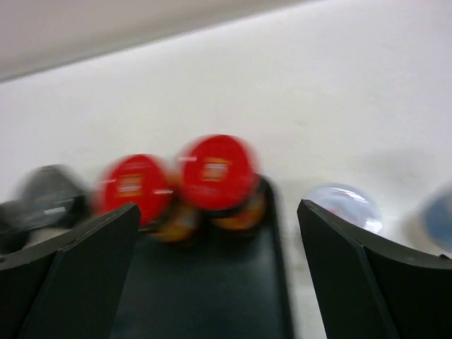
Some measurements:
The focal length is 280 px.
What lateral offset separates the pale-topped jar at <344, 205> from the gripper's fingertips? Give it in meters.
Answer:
Right: 0.102 meters
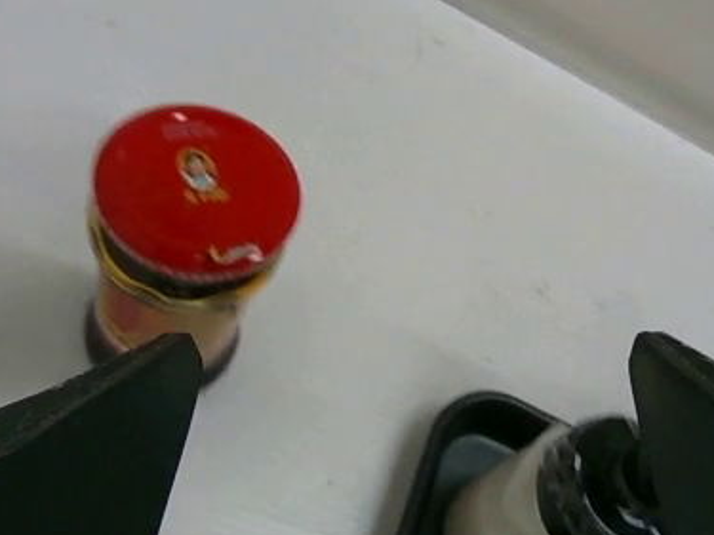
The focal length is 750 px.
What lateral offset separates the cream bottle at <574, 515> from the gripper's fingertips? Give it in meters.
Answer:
Right: 0.055 meters
